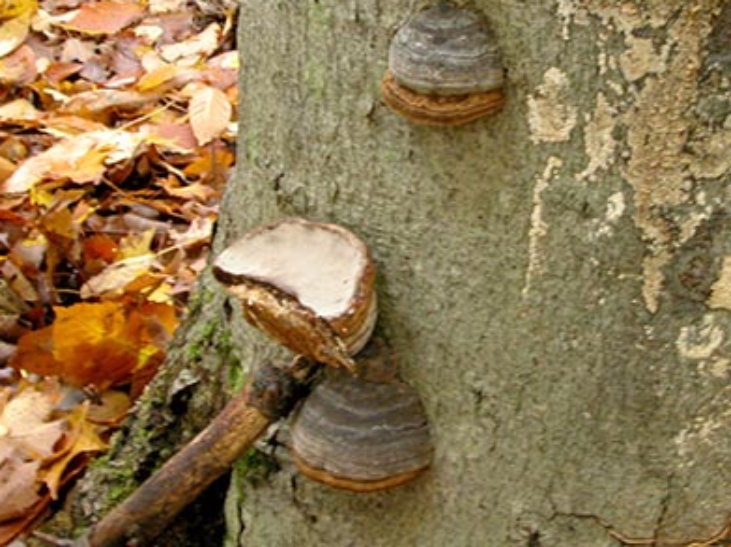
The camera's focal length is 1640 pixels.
How far does the camera sit from the banded fungus cap at pixel (305,288)? Reply in plain English. -> Looks like 1047 millimeters.
How far does the camera sit from the spot at (623,353)? Reply in plain English. -> Looks like 1065 millimeters.
How far does the camera sit from the spot at (640,310)? Reply in plain English. -> Looks like 1054 millimeters.
How far does the camera sit from the spot at (630,340)? Reply in plain English. -> Looks like 1061 millimeters.
How far does the camera sit from the spot at (516,43)? Reply in plain English. -> Looks like 1029 millimeters.
Tell me how far it is between the spot at (623,353) and the banded fungus cap at pixel (305,288). Reply in plain English. -> About 210 millimeters.
how far is it the spot at (630,340) to the spot at (640,310)
Reply in plain English. -> It's about 22 millimeters.
